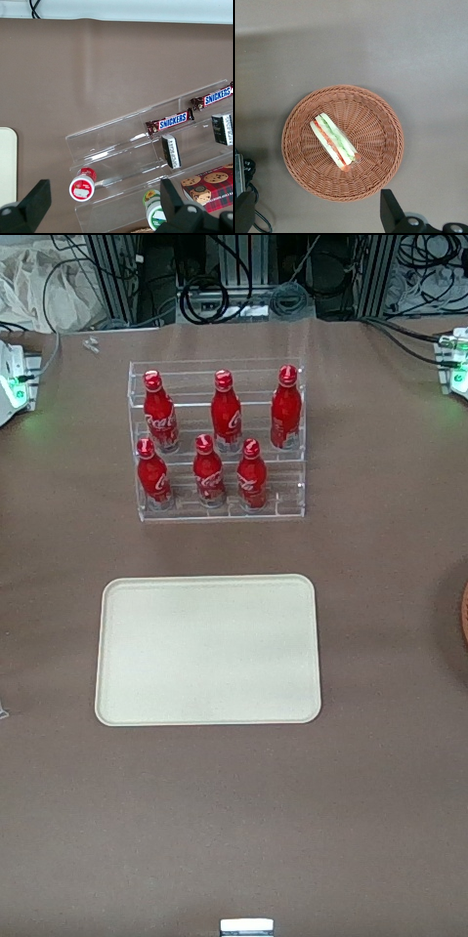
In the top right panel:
Input: How far is the basket near (374, 167) from my fingertips?
Output: I estimate 16.6 inches.
